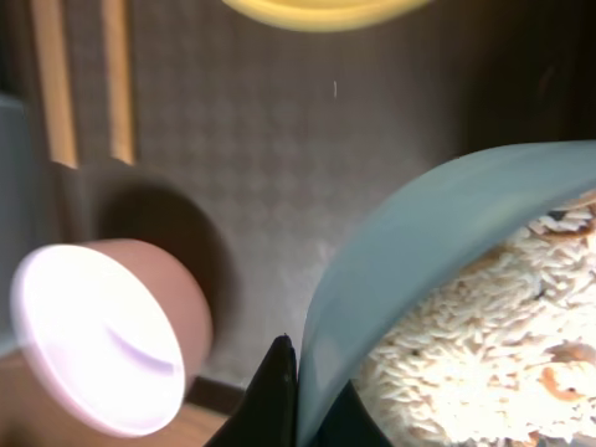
**Depth comparison between pixel (433,364) and pixel (425,214): which is farther?**
Pixel (433,364).

**How far from the camera would you say pixel (137,139) is?**
About 23.4 centimetres.

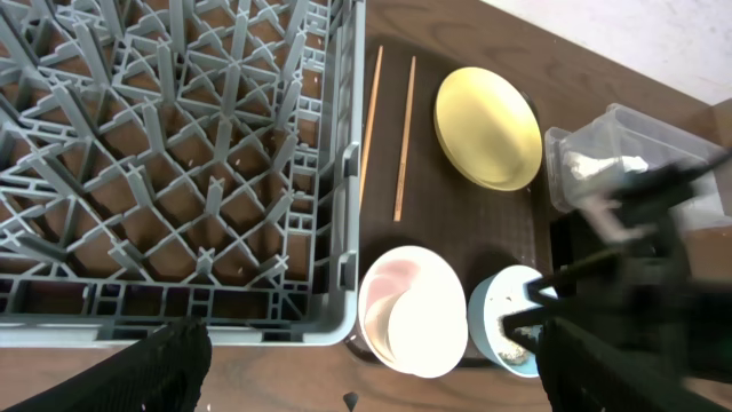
**Depth comparison between pixel (6,192) and pixel (372,313): which is farther?**
Pixel (372,313).

**How far from the camera would you say pixel (329,330) is?**
About 27.5 centimetres.

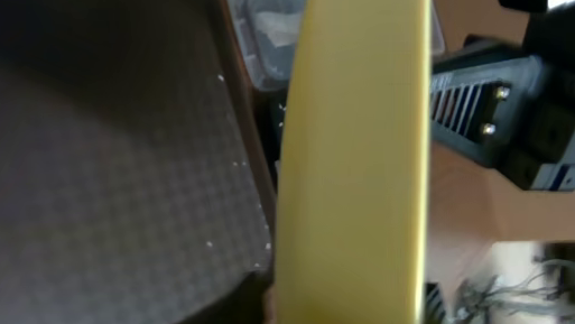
**Depth comparison between pixel (371,304) and pixel (201,303): which is farther?**
Pixel (201,303).

**How far from the camera would you say pixel (574,155) is?**
About 17.6 centimetres.

